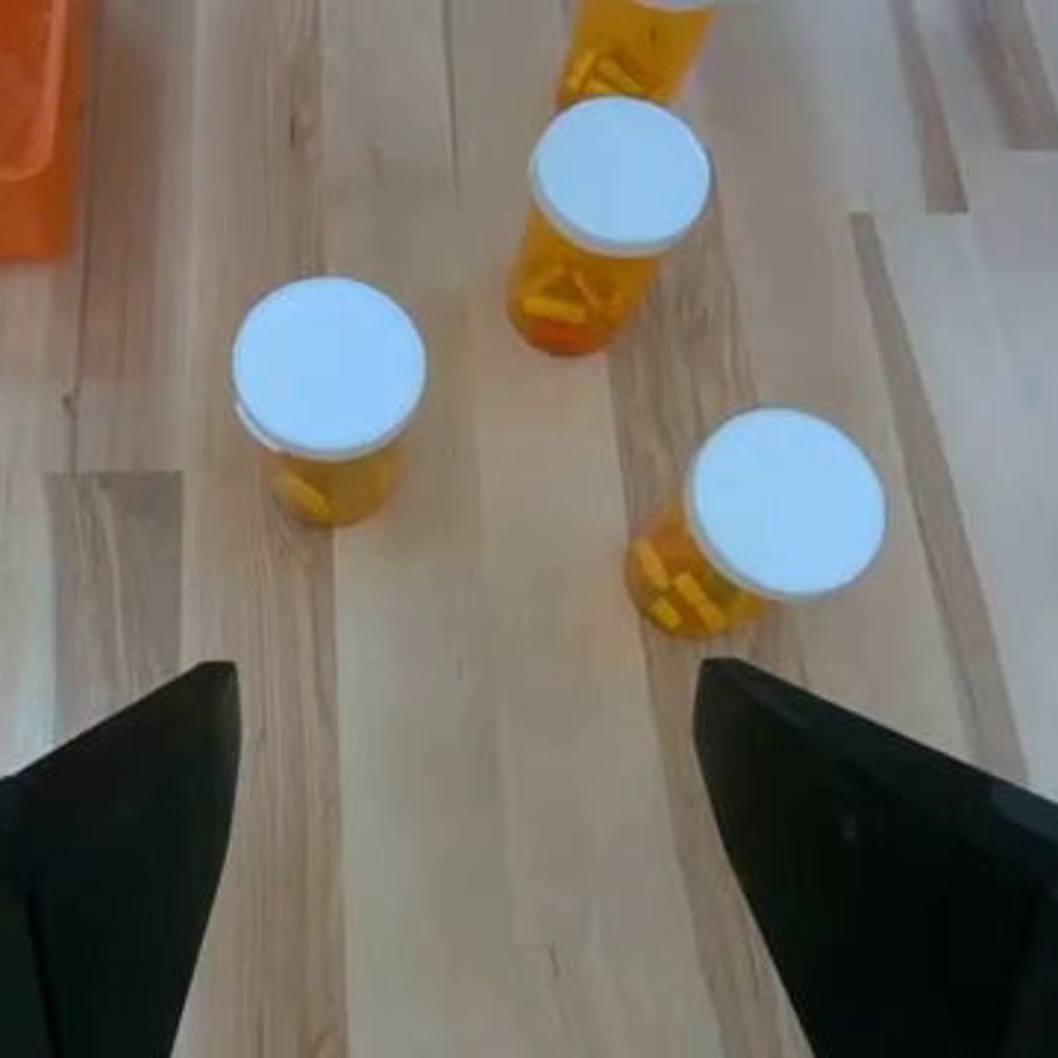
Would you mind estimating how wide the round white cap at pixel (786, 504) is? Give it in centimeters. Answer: 4.4 cm.
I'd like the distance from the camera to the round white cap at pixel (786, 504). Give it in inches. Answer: 8.5 in.
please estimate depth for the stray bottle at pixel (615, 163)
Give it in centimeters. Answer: 24.3 cm.
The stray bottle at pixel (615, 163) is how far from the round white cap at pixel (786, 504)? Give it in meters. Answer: 0.098 m.
